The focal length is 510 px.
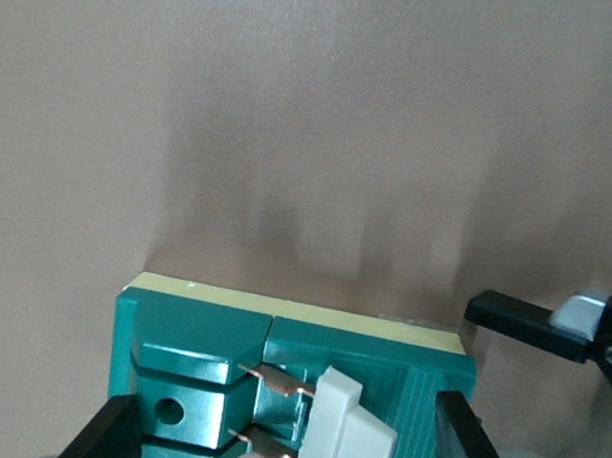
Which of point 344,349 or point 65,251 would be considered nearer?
point 344,349

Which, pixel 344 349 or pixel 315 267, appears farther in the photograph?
pixel 315 267

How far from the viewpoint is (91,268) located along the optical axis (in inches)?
7.49

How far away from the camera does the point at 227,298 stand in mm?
176

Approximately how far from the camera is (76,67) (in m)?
0.17

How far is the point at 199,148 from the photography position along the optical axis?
176 millimetres

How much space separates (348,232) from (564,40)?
0.308ft

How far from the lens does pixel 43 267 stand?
192 millimetres

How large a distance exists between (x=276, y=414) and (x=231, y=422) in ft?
0.05

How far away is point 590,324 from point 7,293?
0.20 m

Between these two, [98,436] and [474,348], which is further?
[474,348]

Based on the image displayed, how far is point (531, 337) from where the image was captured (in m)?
0.15

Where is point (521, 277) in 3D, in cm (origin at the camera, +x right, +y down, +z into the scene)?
(7.6, 1.7, 17.6)

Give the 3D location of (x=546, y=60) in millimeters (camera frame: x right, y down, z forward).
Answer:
(78, -54, 158)

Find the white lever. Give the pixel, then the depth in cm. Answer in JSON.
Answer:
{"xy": [345, 457], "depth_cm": 14.0}

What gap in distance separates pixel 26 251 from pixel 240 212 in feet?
0.27

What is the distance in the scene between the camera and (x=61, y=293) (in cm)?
19.4

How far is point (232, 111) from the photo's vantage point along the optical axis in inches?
6.76
